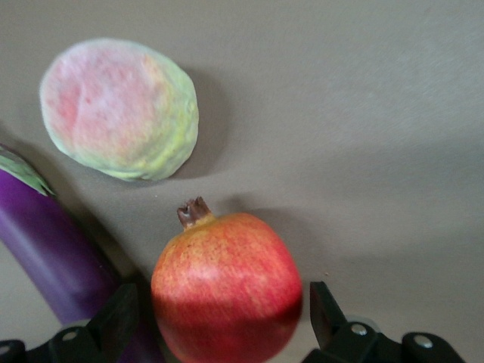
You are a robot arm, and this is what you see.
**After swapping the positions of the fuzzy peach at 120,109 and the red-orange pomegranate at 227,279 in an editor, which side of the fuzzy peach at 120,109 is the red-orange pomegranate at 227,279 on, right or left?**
left

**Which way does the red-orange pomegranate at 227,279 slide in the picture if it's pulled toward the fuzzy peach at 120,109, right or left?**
left

